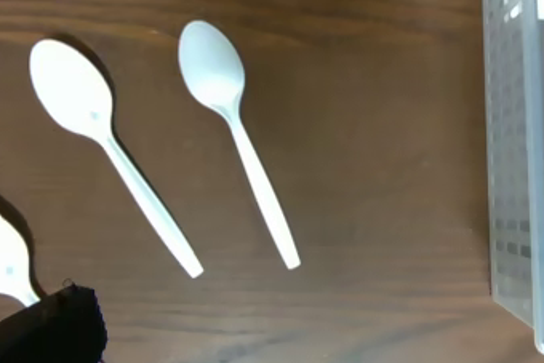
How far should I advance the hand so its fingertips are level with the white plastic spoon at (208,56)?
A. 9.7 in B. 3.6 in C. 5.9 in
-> A. 9.7 in
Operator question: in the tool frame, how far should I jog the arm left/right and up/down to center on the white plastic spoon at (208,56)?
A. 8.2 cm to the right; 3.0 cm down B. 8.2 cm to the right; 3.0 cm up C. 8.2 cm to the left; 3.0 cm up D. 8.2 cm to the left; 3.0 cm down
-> D. 8.2 cm to the left; 3.0 cm down
